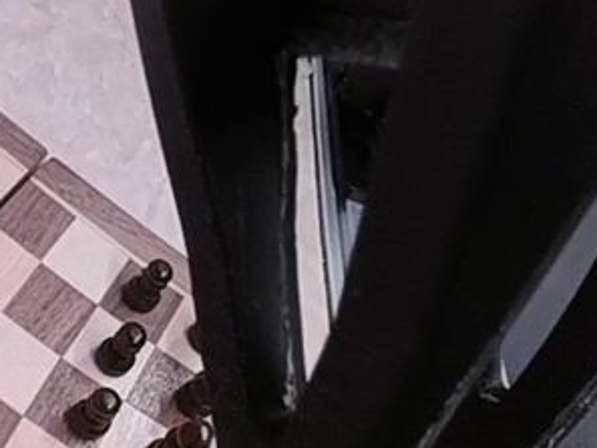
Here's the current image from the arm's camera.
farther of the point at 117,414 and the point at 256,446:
The point at 117,414
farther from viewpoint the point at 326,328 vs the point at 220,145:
The point at 326,328
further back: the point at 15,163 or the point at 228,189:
The point at 15,163
